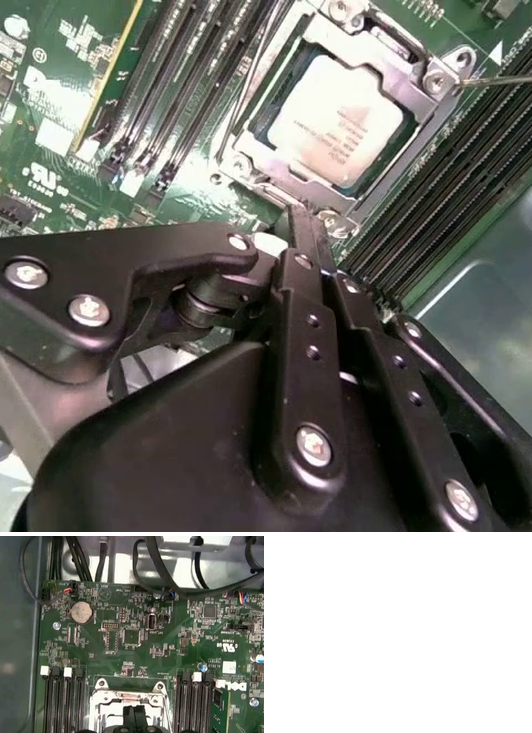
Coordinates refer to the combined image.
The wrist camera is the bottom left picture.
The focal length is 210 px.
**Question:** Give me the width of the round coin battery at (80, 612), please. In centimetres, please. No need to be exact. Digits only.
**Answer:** 2

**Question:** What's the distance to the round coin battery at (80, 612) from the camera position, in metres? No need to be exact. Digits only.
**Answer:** 0.20

